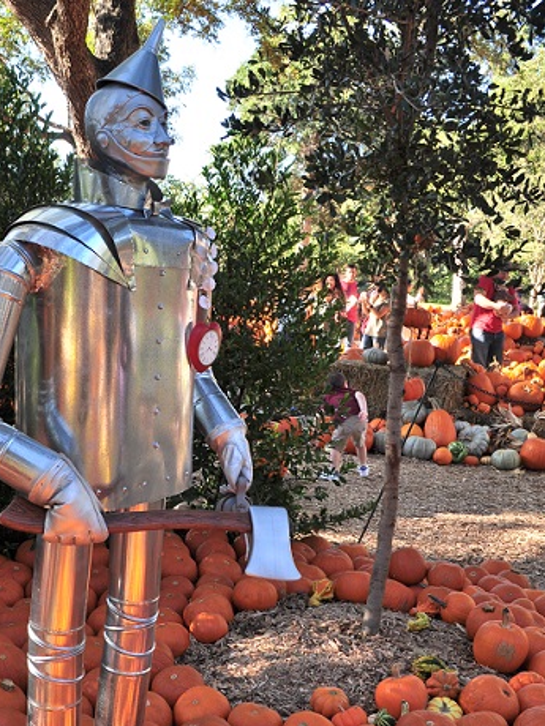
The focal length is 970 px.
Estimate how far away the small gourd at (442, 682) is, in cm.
377.5
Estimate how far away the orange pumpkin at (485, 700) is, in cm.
363.7
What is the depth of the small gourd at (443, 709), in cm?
365.8
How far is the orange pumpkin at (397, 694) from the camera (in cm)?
363.1
